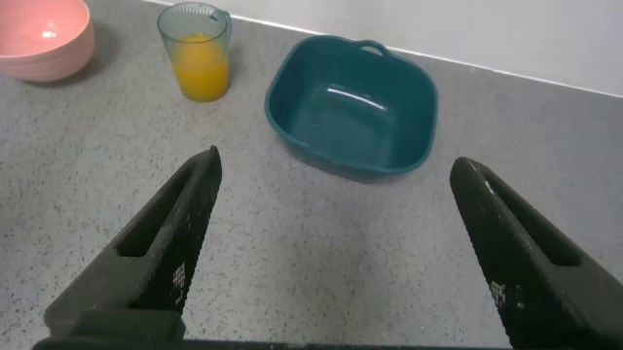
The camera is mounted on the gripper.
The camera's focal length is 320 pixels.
For this image, is the bowl at (41, 40) less than 19 centimeters away from the camera?
No
For this image, is the cup at (196, 52) less than 60 centimeters away from the camera?
Yes
For this image, is the surface at (88, 78) less than 26 centimeters away from the camera?
No
For this image, is the surface at (253, 45) less than 100 centimeters away from the camera?
Yes
For this image, is the surface at (273, 210) less than 60 centimeters away from the camera?
Yes
